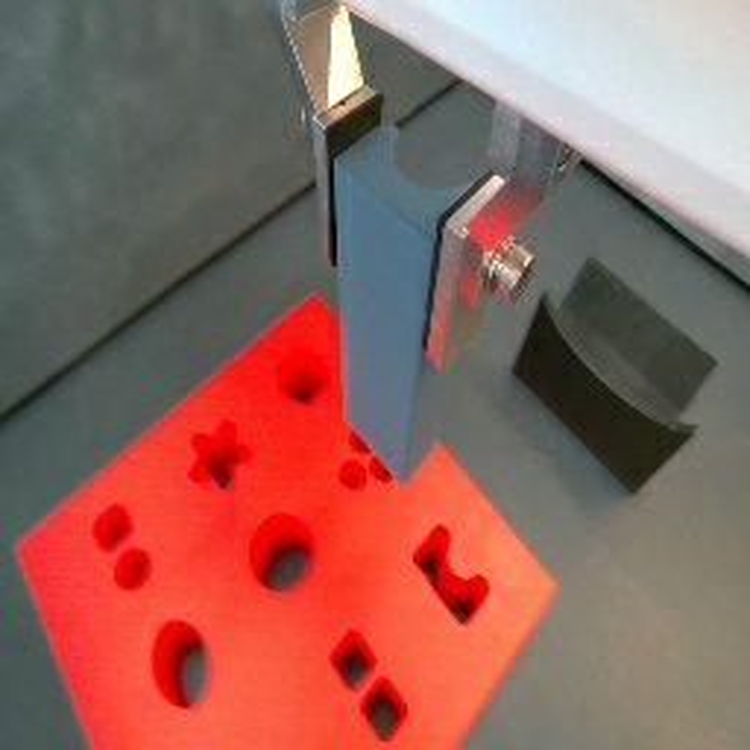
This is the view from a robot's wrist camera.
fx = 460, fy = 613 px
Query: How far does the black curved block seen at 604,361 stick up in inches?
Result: 2.5 inches.
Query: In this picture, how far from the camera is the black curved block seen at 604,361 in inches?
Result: 15.5 inches.
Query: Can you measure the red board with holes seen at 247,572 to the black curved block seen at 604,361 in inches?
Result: 12.5 inches.
